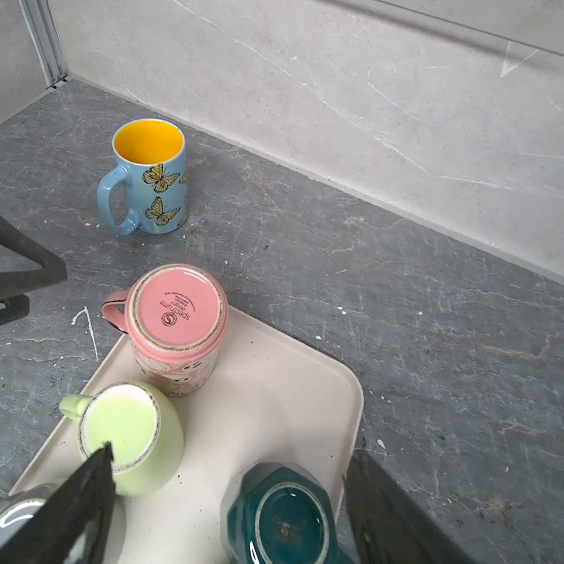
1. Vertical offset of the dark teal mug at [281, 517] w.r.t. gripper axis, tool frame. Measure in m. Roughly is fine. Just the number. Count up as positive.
-0.13
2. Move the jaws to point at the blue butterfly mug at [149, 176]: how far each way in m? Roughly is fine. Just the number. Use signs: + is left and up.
[+0.10, +0.03]
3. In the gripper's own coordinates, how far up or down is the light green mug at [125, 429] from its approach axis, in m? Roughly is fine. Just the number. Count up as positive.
-0.10
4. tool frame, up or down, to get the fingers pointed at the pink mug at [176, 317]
down
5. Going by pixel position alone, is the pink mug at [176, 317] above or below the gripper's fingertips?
above
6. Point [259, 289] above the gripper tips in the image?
yes
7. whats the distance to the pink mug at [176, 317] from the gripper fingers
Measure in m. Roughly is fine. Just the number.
0.17
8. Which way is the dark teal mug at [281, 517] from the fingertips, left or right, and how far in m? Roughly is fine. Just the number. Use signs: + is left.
-0.03
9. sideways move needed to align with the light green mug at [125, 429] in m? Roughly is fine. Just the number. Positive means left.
+0.08
